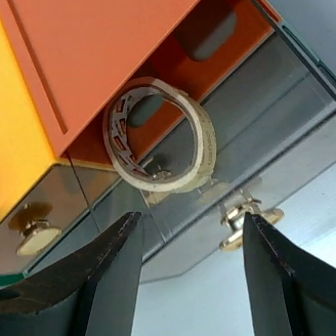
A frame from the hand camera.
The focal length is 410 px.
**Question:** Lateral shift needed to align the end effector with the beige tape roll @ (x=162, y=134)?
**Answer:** It's 0.9 in left.

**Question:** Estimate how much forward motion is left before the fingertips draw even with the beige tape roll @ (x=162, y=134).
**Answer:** Looks like 5.5 in.

